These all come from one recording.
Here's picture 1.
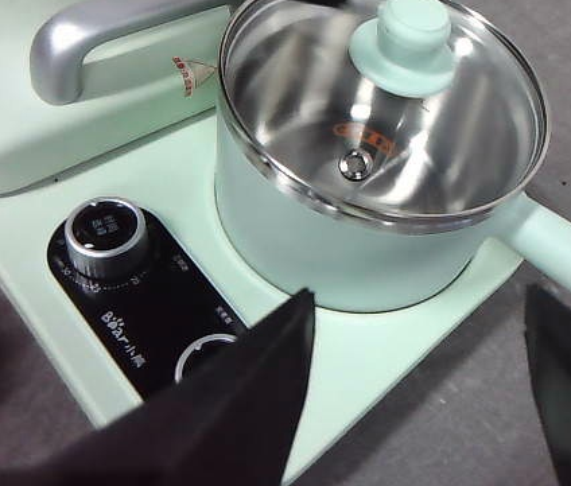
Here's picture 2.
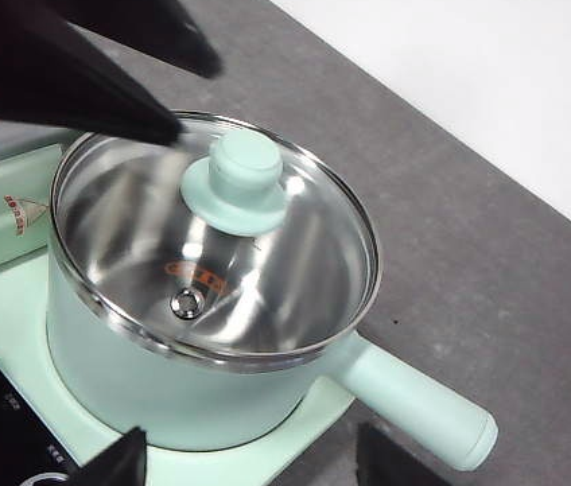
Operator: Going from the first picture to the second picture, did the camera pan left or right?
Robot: Right.
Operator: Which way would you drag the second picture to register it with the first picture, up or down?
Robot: Up.
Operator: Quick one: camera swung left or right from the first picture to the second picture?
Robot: Right.
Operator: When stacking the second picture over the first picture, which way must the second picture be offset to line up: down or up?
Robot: Up.
